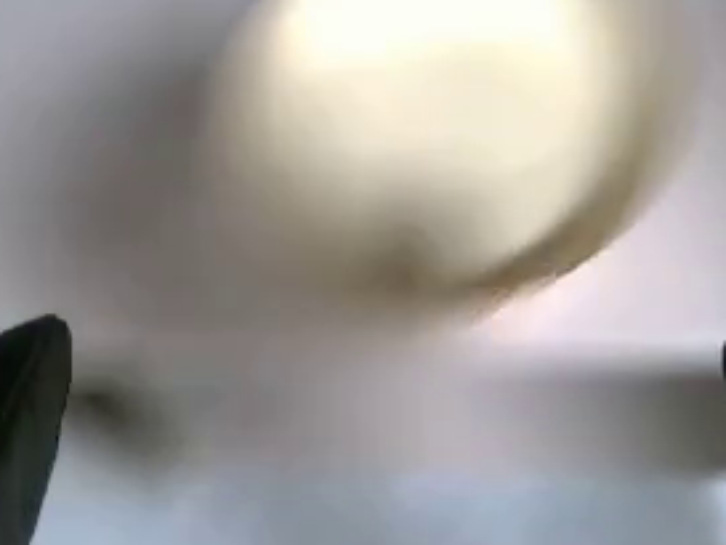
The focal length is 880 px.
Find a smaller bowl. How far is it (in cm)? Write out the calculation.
Location: (440, 99)
Endpoints: (253, 206), (651, 8)
Apparent size = √((651 - 253)² + (206 - 8)²) = 445 px
True size ≈ 15.6 cm
Distance = focal length × true size / apparent size = 880 × 15.6 / 445 = 30.8 cm
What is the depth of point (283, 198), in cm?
31.4
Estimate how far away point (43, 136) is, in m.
0.34
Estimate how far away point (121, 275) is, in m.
0.32
